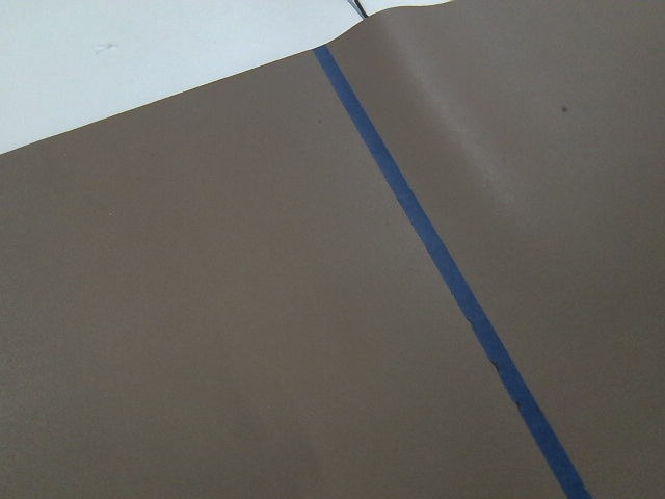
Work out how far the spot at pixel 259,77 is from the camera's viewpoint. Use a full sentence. The depth at the spot at pixel 259,77 is 329 mm.
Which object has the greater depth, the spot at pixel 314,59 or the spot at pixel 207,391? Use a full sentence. Given the spot at pixel 314,59 and the spot at pixel 207,391, the farther one from the lens is the spot at pixel 314,59.
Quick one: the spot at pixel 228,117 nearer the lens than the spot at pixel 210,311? No.
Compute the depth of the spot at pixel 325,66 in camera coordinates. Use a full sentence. The spot at pixel 325,66 is at a depth of 330 mm.
